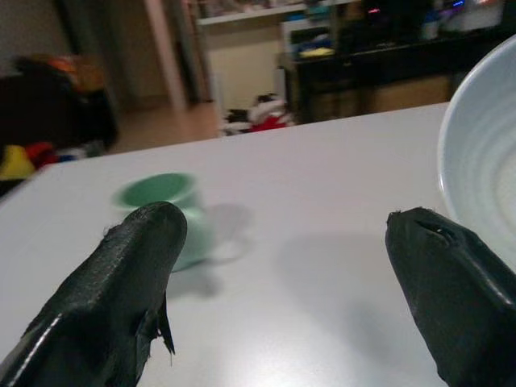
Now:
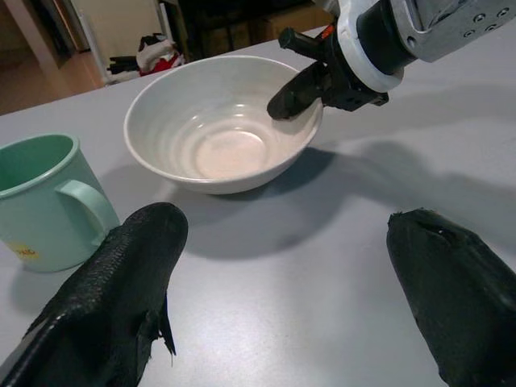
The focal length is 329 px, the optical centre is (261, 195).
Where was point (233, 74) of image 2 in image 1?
[331, 144]
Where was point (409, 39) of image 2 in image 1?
moved
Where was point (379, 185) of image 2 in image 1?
hidden
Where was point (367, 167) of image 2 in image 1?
hidden
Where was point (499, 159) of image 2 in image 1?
out of view
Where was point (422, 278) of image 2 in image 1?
on the gripper
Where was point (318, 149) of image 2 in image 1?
hidden
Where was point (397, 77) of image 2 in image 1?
moved
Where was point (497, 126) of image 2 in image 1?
out of view
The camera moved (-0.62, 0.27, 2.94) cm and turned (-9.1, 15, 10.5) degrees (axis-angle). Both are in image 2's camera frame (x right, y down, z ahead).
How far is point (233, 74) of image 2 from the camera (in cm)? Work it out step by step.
Same point in image 1: (331, 144)
Lens distortion: small
Corrected for the turn = (331, 144) rotated by (9.1, -15, -10.5) degrees = (230, 86)
Shift in y = 86 − 74 = 12 px
Pixels from centre = 86 − 195 = -109 px
Depth = (focal length × move down − pixels from centre × move ahead) ÷ shift = (329 × 0.27 − (-109) × 2.94) ÷ 12 = (88.83 − (-320.46)) ÷ 12 = 409.29 ÷ 12 = 34.1 cm
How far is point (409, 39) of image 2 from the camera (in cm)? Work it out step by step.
Same point in image 1: it moved, so can't triangulate
Depth ≈ 19.4 cm
